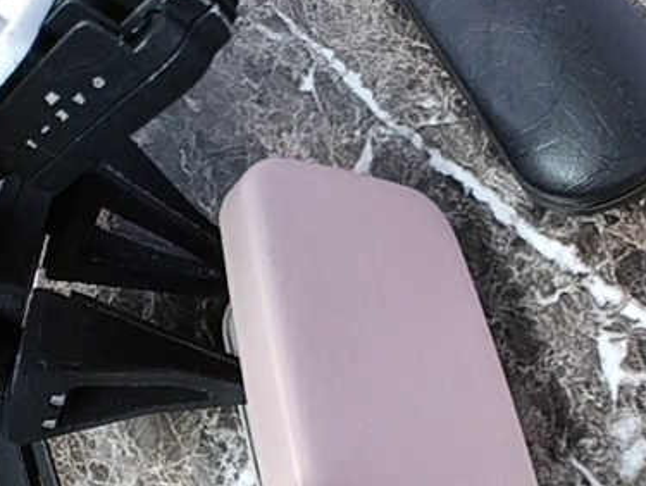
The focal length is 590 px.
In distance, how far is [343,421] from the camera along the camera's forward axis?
0.366 feet

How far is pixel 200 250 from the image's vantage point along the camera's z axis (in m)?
0.18

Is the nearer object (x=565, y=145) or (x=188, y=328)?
(x=565, y=145)

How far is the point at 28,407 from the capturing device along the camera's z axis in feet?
0.46

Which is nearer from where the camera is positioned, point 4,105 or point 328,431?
point 4,105

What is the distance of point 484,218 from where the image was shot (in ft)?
0.61

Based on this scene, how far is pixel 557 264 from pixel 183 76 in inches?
5.15

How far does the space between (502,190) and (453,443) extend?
0.09 metres

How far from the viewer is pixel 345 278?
0.436ft

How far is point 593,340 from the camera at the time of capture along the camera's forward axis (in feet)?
0.53

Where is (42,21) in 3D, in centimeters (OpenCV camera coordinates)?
(-4.2, -3.3, 7.7)

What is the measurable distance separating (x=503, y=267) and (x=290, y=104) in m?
0.11

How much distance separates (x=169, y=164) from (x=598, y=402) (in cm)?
18.9

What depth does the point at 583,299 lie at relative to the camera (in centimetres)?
16.5

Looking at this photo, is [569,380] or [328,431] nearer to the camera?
[328,431]

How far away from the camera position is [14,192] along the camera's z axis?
0.442 feet

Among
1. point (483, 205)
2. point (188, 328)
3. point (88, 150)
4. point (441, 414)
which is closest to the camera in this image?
point (88, 150)

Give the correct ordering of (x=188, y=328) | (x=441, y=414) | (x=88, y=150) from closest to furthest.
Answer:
(x=88, y=150), (x=441, y=414), (x=188, y=328)

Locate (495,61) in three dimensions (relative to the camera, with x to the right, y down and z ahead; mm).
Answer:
(51, -53, 163)

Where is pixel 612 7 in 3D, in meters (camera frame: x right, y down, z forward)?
(0.086, -0.070, 0.152)

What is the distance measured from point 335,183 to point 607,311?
9.0 cm

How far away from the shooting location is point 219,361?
0.16 metres

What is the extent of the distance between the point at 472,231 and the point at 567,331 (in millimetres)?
44
